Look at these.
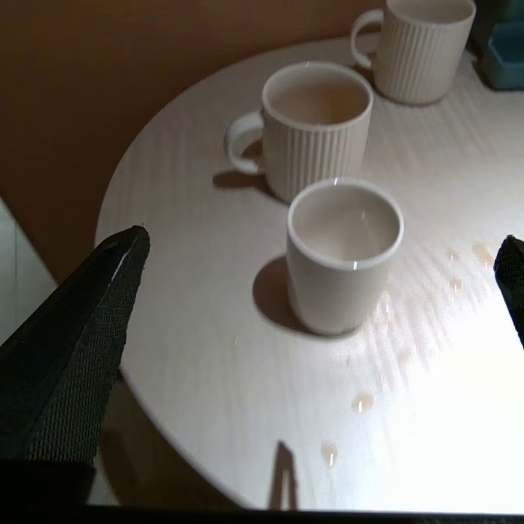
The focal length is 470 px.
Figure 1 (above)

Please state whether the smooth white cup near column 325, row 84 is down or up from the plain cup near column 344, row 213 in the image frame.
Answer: up
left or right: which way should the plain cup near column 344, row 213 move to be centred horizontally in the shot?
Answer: left
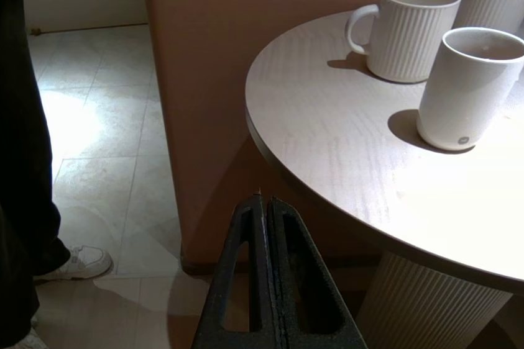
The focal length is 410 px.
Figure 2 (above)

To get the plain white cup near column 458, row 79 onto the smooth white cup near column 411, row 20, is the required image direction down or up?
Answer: up
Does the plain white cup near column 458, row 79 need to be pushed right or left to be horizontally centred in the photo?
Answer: left
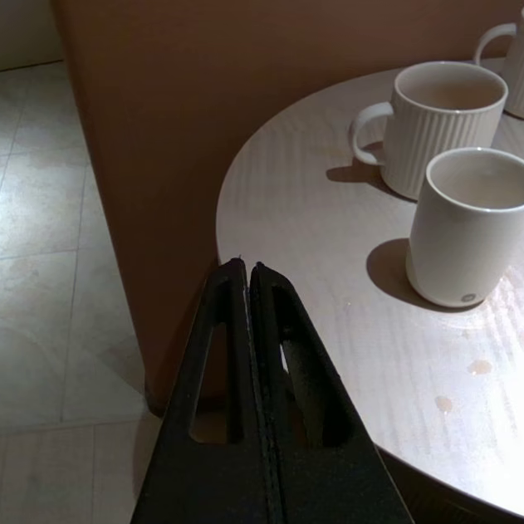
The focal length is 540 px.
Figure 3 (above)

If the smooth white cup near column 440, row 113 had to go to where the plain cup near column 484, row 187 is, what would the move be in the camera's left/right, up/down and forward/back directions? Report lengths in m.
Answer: 0.011 metres right, 0.072 metres down, 0.046 metres back
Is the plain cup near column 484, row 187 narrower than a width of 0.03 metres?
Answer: no
